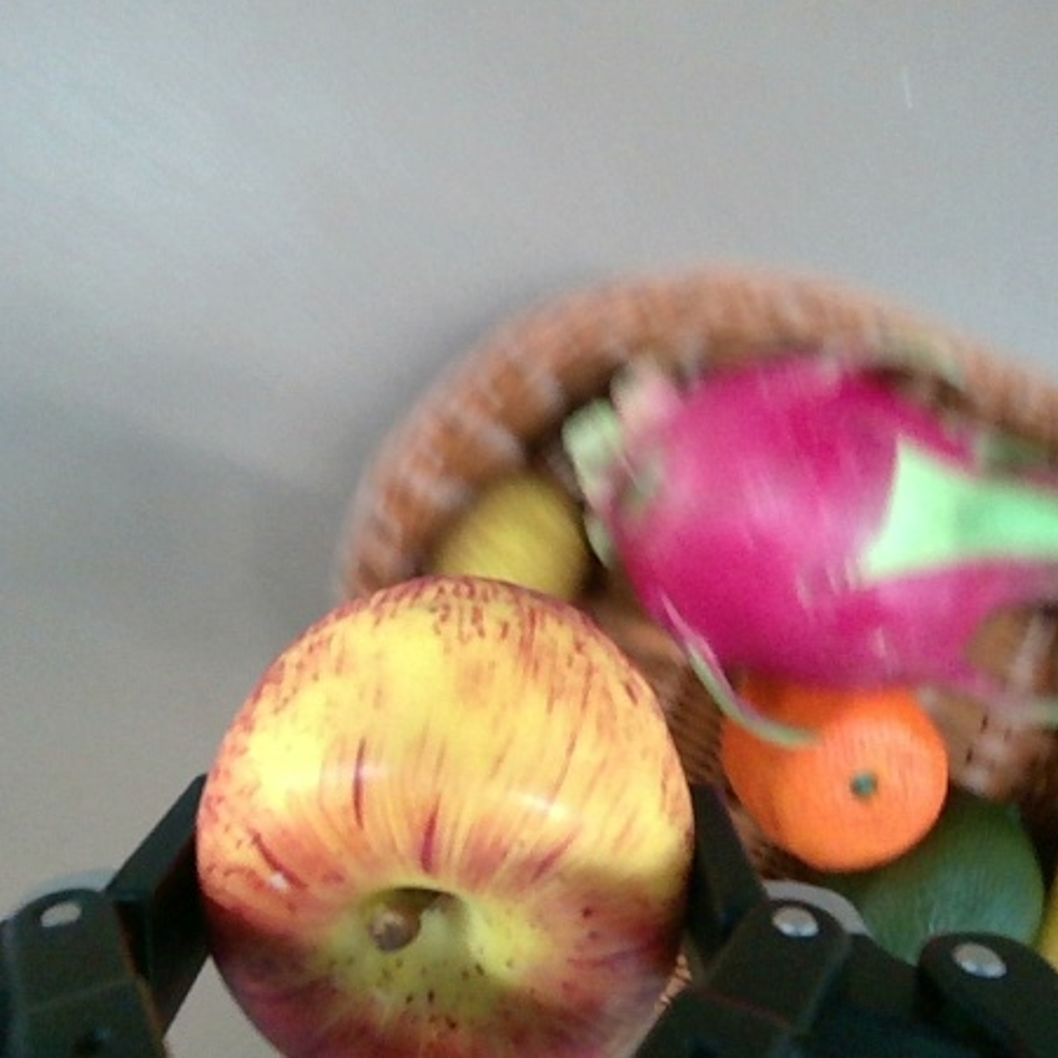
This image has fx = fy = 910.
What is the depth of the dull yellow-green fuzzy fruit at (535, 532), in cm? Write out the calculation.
Physical size ≈ 4.1 cm
Edges: (461, 517), (585, 543)
Apparent size = √((585 − 461)² + (543 − 517)²) = 127 px
Depth = focal length × physical size ÷ apparent size = 910 × 4.1 ÷ 127 = 29.4 cm
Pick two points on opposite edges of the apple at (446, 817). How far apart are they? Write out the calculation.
Physical size ≈ 6.7 cm
Edges: (198, 817), (690, 817)
Apparent size = 690 − 198 = 492 px
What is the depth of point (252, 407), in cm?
35.7
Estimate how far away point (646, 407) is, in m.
0.273
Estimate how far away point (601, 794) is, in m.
0.114
